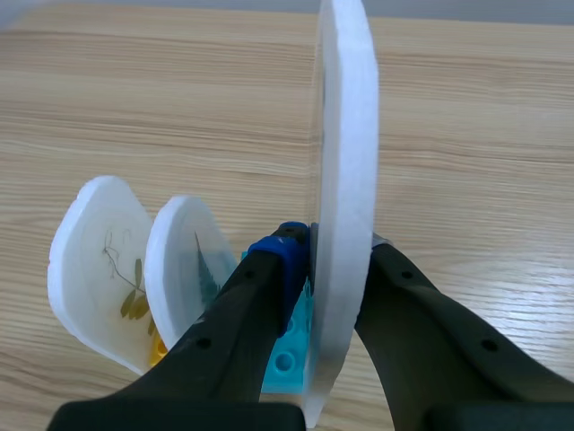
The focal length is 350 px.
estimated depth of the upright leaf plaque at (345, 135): 7.7 centimeters
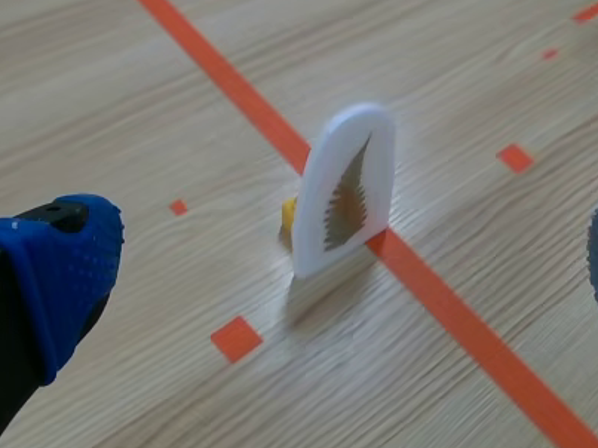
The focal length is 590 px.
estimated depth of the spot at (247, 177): 36.1 centimeters
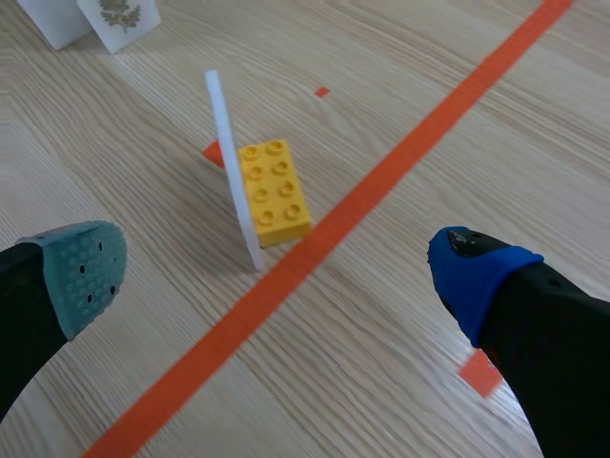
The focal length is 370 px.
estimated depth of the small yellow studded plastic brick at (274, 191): 22.2 centimeters
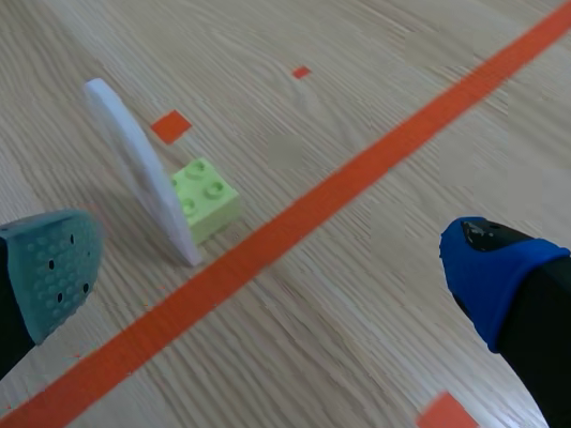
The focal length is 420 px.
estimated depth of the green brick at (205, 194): 21.1 centimeters
